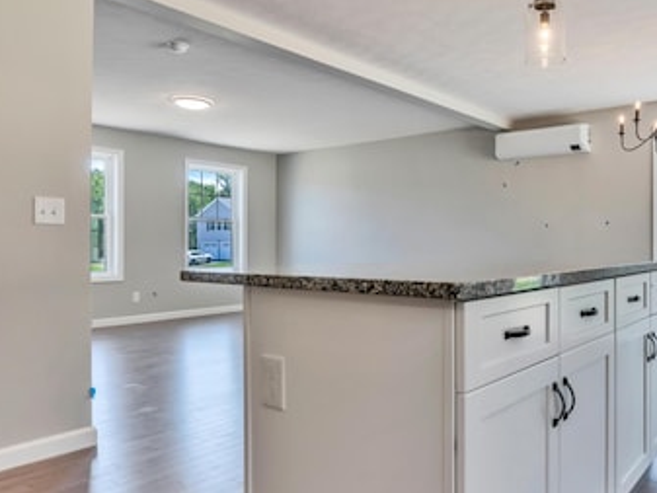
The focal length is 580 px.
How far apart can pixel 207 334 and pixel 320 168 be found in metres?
3.08

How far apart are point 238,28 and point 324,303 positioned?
8.93 feet

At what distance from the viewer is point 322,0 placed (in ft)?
10.8

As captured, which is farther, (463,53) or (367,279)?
(463,53)

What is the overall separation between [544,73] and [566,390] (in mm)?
3662

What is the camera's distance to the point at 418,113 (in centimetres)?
605

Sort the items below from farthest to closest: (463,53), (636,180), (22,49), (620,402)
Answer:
(636,180) > (463,53) > (22,49) > (620,402)

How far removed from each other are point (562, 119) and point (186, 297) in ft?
17.0

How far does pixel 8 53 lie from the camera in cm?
272

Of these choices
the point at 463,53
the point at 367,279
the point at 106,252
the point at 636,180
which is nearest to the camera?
the point at 367,279

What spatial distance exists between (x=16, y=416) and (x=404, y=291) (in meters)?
2.31

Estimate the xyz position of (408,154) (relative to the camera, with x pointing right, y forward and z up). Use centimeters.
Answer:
(106, 731, 118)

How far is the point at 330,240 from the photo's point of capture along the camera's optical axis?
829cm

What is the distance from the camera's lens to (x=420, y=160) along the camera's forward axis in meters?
7.18

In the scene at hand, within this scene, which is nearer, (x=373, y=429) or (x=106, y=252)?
(x=373, y=429)

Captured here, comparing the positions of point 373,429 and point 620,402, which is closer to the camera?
point 373,429

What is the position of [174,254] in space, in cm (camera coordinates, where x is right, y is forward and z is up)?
(-192, 790, -10)

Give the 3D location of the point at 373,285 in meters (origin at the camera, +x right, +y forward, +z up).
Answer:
(0.10, 1.19, -0.08)

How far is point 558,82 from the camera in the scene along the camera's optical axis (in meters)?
4.71

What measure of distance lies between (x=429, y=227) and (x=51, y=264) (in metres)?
4.95

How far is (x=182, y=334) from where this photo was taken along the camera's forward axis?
21.2ft

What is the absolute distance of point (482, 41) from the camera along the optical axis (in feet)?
12.5

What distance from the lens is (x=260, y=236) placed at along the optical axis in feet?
29.0
